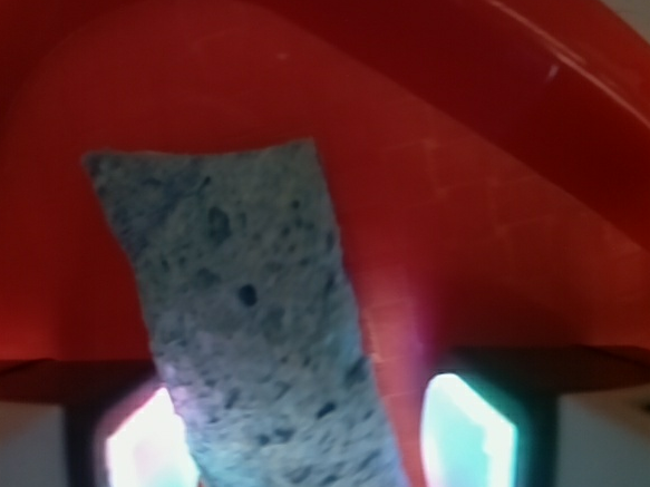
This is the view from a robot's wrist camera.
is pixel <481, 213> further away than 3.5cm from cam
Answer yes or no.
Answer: Yes.
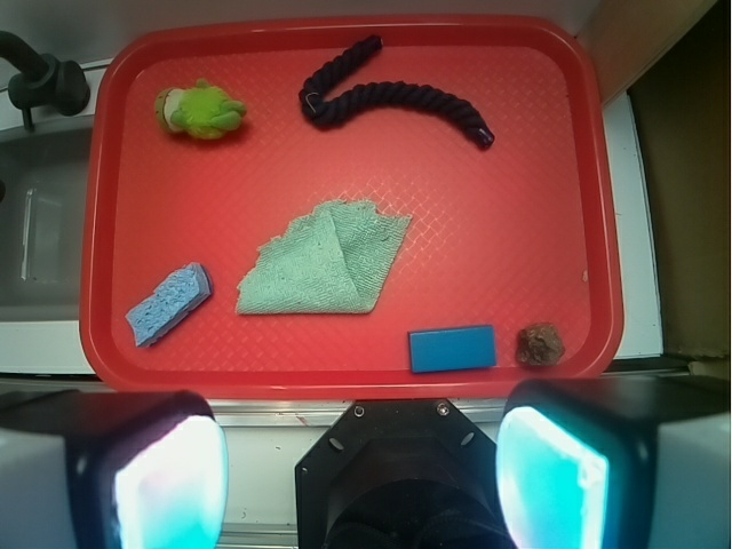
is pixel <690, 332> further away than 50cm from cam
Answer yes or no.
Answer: No.
